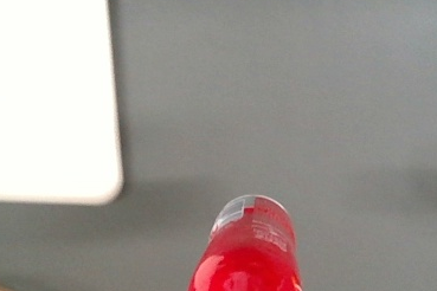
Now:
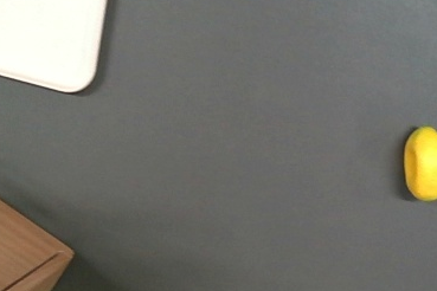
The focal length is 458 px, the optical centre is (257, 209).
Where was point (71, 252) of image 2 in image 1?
out of view
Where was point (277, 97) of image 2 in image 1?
[318, 157]
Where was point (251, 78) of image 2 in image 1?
[286, 144]
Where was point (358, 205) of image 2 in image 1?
[421, 244]
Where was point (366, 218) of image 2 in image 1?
[431, 254]
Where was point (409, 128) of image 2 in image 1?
out of view
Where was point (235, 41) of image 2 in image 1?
[261, 111]
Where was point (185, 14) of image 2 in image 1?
[201, 94]
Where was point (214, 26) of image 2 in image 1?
[236, 99]
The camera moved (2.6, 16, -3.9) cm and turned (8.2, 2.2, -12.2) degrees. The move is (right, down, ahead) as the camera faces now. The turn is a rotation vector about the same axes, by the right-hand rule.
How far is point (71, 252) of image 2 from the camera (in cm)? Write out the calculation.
Match in image 1: out of view, so can't triangulate
Depth by eye ≈ 59.0 cm
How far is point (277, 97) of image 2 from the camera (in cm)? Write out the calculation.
Match in image 1: (318, 157)
Lens distortion: small
Corrected for the turn = (318, 157) rotated by (-8.2, -2.2, 12.2) degrees = (303, 234)
Shift in y = 234 − 97 = 137 px
Pixels from centre = 234 − 209 = 25 px
Depth = (focal length × move down − pixels from centre × move ahead) / shift = (458 × 16 − 25 × (-3.9)) / 137 = (7328 − (-97.5)) / 137 = 7425.5 / 137 = 54.2 cm
